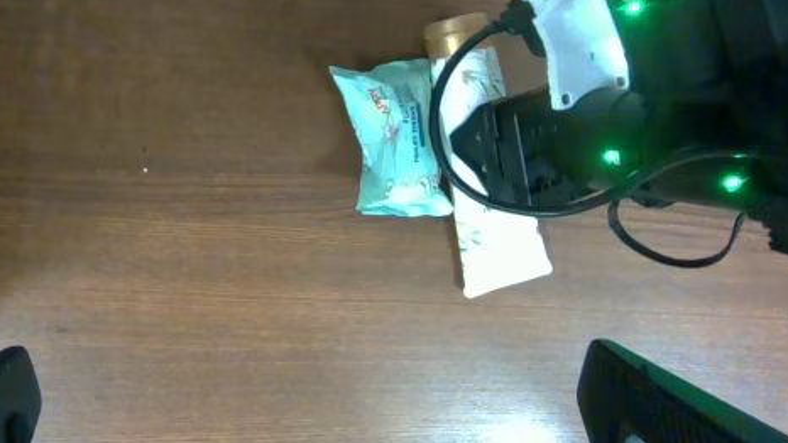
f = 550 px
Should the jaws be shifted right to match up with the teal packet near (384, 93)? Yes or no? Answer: Yes
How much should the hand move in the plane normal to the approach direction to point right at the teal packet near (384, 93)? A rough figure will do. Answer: Move 51 millimeters right and 47 millimeters down.
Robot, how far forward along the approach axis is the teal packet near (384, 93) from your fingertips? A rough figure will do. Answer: The teal packet near (384, 93): 316 millimeters.
